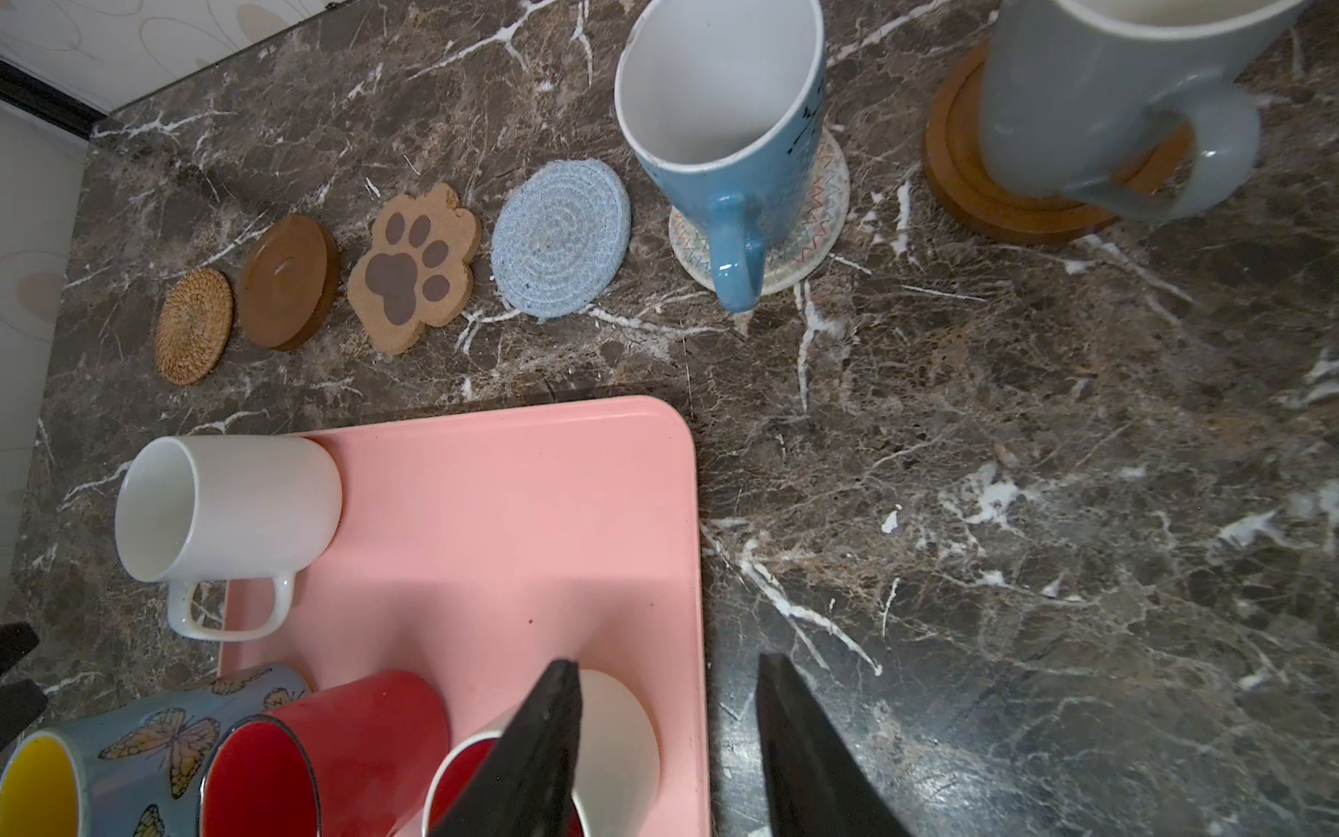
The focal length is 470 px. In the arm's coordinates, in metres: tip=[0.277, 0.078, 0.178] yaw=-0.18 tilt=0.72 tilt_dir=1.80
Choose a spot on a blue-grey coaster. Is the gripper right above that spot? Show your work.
Blue-grey coaster: pixel (560, 234)
Going straight down, the gripper lands at: (770, 571)
Gap right in the image ≈ -0.128 m
Gap up in the image ≈ 0.203 m
Image right, in the arm's axes = (cos(yaw), sin(yaw)) = (cos(-0.18), sin(-0.18)) = (0.984, -0.179)
Image up, in the arm's axes = (-sin(yaw), cos(yaw)) = (0.179, 0.984)
Move = gap right × image right + gap up × image up = -0.128 × (0.984, -0.179) + 0.203 × (0.179, 0.984) = (-0.090, 0.223) m
New position = tip + move = (0.277, 0.078) + (-0.090, 0.223) = (0.187, 0.301) m
Distance to move = √((-0.090)² + 0.223²) = 0.240 m
Lined up (within 0.02 m)? 0.240 ≥ 0.02, so no
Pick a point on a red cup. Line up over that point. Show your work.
Red cup: pixel (328, 765)
Going straight down, the gripper lands at: (770, 571)
Gap right in the image ≈ -0.206 m
Gap up in the image ≈ -0.082 m
Image right, in the arm's axes = (cos(yaw), sin(yaw)) = (cos(-0.18), sin(-0.18)) = (0.984, -0.179)
Image up, in the arm's axes = (-sin(yaw), cos(yaw)) = (0.179, 0.984)
Move = gap right × image right + gap up × image up = -0.206 × (0.984, -0.179) + (-0.082) × (0.179, 0.984) = (-0.217, -0.044) m
New position = tip + move = (0.277, 0.078) + (-0.217, -0.044) = (0.060, 0.034) m
Distance to move = √((-0.217)² + (-0.044)²) = 0.221 m
Lined up already (within 0.02 m)? 0.221 ≥ 0.02, so no
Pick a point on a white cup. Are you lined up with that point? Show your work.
White cup: pixel (230, 507)
Going straight down, the gripper lands at: (770, 571)
Gap right in the image ≈ -0.309 m
Gap up in the image ≈ 0.034 m
Image right, in the arm's axes = (cos(yaw), sin(yaw)) = (cos(-0.18), sin(-0.18)) = (0.984, -0.179)
Image up, in the arm's axes = (-sin(yaw), cos(yaw)) = (0.179, 0.984)
Move = gap right × image right + gap up × image up = -0.309 × (0.984, -0.179) + 0.034 × (0.179, 0.984) = (-0.298, 0.089) m
New position = tip + move = (0.277, 0.078) + (-0.298, 0.089) = (-0.021, 0.167) m
Distance to move = √((-0.298)² + 0.089²) = 0.311 m
Lined up (within 0.02 m)? 0.311 ≥ 0.02, so no
